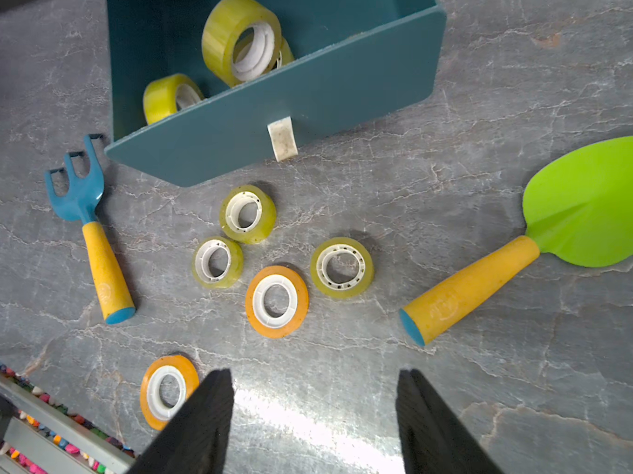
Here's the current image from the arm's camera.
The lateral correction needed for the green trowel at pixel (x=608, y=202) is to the right.
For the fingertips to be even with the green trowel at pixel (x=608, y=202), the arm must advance 0.132 meters.
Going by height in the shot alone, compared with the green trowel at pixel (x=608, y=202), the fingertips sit lower.
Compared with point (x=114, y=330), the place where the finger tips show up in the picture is lower.
